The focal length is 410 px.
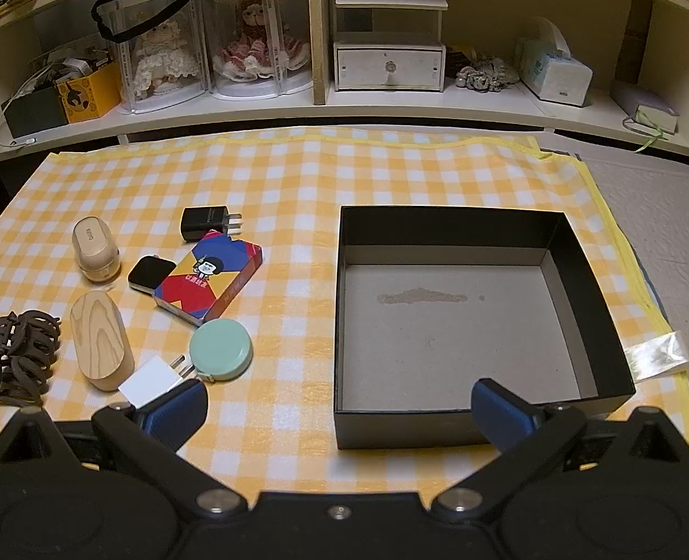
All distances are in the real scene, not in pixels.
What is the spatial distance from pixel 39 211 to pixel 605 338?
0.61m

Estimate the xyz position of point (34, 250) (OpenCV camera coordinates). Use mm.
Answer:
(-350, -33, 370)

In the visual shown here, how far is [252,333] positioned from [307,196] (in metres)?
0.16

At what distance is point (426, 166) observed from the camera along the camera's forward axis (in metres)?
0.45

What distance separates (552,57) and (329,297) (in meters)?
0.55

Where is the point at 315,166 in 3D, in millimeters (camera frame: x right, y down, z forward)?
(-32, -124, 442)

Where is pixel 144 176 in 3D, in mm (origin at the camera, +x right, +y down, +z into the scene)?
(-244, -126, 450)

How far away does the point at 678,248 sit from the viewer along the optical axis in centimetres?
40.4

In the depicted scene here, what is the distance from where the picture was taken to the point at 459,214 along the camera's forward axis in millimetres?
321

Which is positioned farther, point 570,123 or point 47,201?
point 570,123

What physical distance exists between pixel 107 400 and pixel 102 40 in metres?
0.78

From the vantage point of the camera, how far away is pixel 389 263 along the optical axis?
362mm

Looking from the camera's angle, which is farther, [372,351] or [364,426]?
[372,351]

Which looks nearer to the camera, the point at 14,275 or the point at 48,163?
the point at 14,275

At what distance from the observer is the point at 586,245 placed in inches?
14.52

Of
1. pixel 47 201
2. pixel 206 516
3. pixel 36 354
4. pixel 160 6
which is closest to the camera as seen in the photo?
pixel 206 516

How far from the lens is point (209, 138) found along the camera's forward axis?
1.578ft

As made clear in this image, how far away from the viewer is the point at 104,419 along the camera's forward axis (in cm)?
7.5

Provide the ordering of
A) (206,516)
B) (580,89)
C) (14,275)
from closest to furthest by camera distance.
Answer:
(206,516) → (14,275) → (580,89)

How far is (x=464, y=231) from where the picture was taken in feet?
1.10

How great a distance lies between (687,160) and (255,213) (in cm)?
75.4

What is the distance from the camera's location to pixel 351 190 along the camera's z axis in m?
0.43

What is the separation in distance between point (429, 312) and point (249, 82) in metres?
0.48
